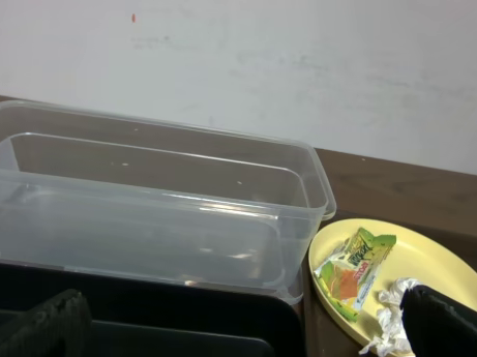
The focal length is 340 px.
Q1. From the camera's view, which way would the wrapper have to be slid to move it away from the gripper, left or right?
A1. right

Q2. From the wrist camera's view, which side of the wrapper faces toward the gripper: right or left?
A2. left

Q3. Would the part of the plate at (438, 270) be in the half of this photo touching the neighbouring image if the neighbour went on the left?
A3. no

